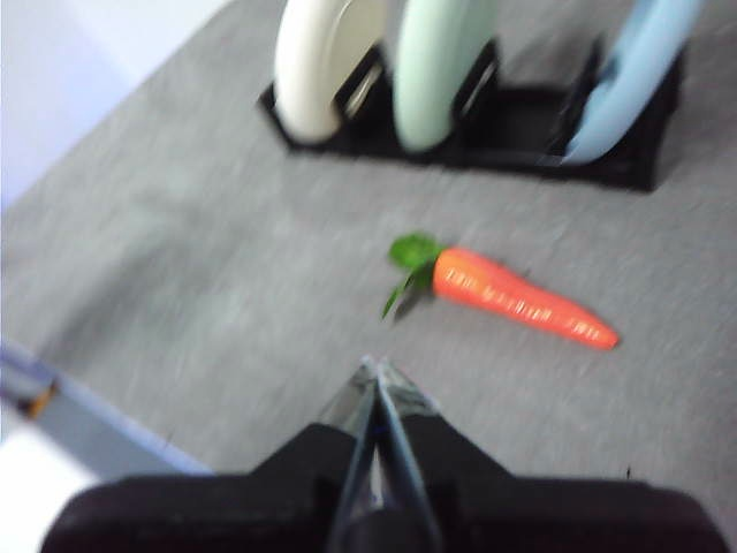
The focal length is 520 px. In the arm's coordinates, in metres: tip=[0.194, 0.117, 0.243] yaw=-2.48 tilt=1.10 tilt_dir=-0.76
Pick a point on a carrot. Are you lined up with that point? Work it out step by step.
Carrot: pixel (523, 300)
Going straight down, the gripper lands: below the picture
Error right in the picture ≈ 0.052 m
Error up in the picture ≈ 0.168 m
Picture right, in the arm's axes = (cos(yaw), sin(yaw)) = (cos(-2.48), sin(-2.48)) = (-0.789, -0.614)
Picture up, in the arm's axes = (-sin(yaw), cos(yaw)) = (0.614, -0.789)
Move = error right · picture right + error up · picture up = 0.052 · (-0.789, -0.614) + 0.168 · (0.614, -0.789) = (0.062, -0.164) m
Goal = tip + move = (0.194, 0.117) + (0.062, -0.164) = (0.256, -0.047) m
Distance to move = √(0.062² + (-0.164)²) = 0.175 m
Lined up (within 0.02 m)? 0.175 ≥ 0.02, so no
